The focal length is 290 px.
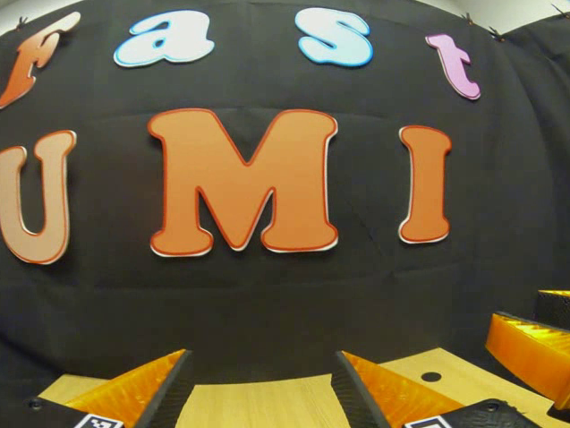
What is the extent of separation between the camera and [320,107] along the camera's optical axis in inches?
24.65

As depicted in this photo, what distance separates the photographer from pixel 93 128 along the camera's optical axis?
1.659 ft

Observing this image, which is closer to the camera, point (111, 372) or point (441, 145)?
point (111, 372)

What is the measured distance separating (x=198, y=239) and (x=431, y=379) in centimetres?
72.6

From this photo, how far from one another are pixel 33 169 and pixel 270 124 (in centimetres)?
56.7

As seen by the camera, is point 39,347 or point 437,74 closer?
point 39,347

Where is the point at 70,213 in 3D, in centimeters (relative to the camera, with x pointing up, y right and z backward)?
(1.3, -46.3, -49.5)

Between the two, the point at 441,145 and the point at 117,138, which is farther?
the point at 441,145

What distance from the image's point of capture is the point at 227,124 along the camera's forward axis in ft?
1.88

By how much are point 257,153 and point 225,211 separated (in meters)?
0.15

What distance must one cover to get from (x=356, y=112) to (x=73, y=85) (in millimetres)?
704

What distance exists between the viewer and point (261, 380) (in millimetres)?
609

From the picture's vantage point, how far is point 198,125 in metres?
0.55

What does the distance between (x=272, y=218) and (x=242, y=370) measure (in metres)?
0.42

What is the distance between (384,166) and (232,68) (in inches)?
17.59

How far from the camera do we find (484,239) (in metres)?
0.76

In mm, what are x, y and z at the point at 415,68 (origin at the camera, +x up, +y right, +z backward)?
(514, 405, -709)

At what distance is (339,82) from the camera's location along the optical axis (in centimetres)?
64.1

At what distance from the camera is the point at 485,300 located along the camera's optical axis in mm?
768

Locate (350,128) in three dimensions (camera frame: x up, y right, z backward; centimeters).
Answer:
(23.3, 15.7, -64.5)

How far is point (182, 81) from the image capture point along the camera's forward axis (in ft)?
1.82
